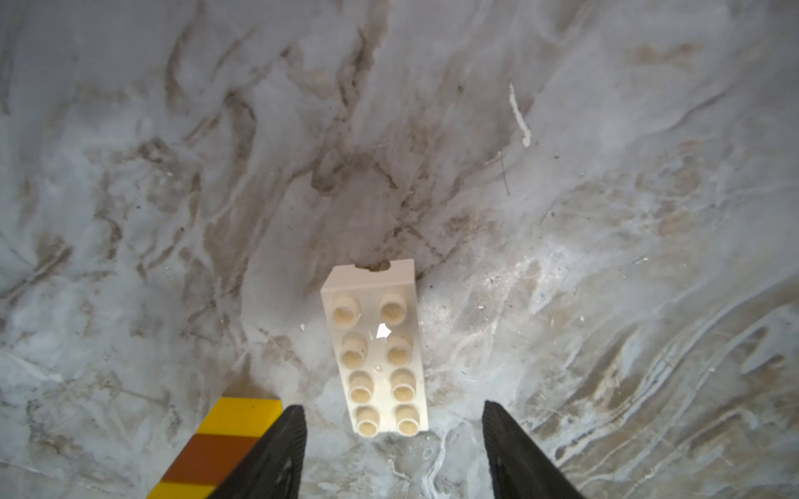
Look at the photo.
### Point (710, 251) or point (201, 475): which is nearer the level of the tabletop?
point (710, 251)

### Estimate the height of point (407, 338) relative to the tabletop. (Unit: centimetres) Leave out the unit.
1.9

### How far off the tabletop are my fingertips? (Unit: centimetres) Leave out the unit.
3.2

